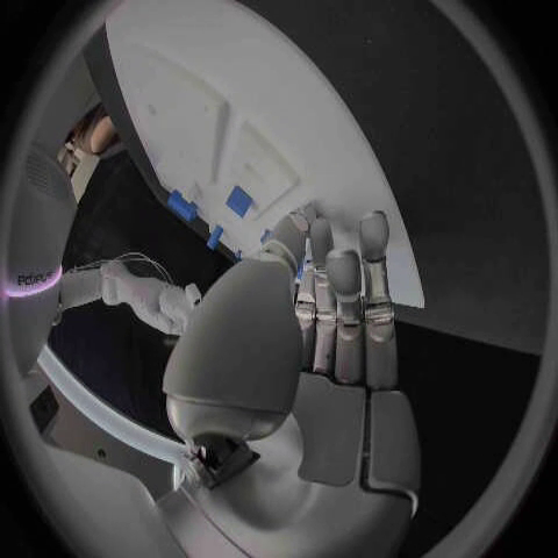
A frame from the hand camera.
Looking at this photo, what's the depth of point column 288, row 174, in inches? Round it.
4 in
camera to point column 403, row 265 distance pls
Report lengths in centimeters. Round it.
11 cm
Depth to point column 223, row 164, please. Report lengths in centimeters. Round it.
13 cm
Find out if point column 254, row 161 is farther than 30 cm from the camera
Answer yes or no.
no
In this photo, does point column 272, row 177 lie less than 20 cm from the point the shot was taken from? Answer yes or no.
yes
